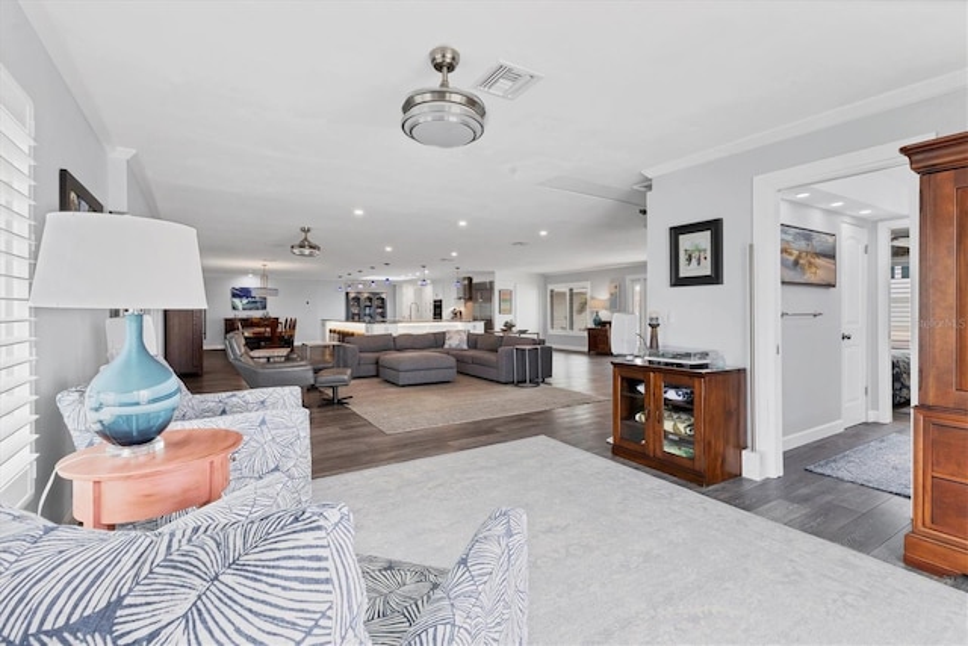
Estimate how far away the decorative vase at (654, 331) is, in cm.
377.9
